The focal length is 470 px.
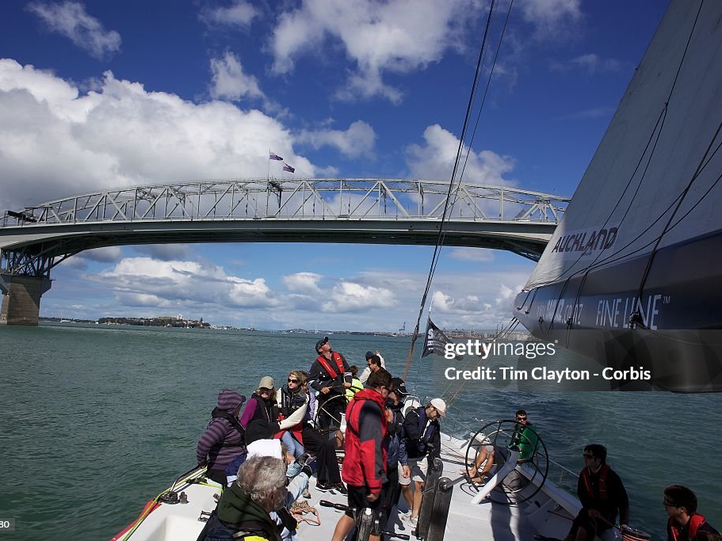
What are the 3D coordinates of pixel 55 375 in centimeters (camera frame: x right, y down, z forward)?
(-1481, 511, 2240)

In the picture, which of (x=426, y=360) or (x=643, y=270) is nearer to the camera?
(x=643, y=270)

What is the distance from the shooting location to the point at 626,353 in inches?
143

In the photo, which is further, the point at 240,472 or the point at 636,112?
the point at 636,112

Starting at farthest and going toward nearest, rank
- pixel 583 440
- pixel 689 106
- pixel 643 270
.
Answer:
pixel 583 440, pixel 689 106, pixel 643 270

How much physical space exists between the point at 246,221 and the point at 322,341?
51.7m

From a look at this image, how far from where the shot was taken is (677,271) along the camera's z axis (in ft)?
11.1

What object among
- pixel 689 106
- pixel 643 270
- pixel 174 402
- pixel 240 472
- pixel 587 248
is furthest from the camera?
pixel 174 402

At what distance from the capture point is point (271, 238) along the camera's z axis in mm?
63182

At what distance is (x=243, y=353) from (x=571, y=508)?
4617 cm

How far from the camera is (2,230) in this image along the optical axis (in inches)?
2568

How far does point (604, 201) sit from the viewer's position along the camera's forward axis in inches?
231

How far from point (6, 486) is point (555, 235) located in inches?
402

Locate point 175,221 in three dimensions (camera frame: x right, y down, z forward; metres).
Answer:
(-23.44, -6.20, 58.56)

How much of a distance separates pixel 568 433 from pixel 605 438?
1.01 m

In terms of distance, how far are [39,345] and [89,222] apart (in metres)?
26.0

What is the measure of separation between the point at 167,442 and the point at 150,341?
182ft

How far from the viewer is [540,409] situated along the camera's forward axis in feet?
58.8

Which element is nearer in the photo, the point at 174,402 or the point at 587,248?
the point at 587,248

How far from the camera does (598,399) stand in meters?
23.0

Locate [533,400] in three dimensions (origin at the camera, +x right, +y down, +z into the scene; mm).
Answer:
(7452, 5613, 20282)

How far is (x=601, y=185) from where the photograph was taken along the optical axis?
248 inches

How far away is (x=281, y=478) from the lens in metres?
2.54
